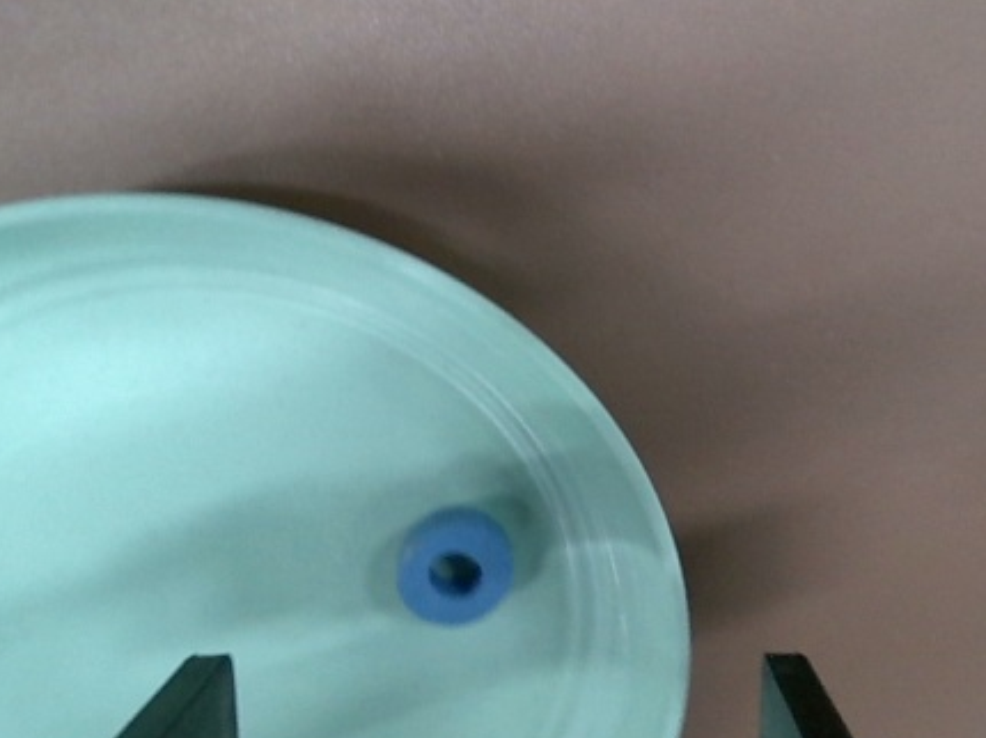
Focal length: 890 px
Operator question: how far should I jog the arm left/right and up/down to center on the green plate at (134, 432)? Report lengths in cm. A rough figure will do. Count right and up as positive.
-7, +4
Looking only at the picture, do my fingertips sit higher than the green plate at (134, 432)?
no
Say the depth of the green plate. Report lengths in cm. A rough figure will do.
17
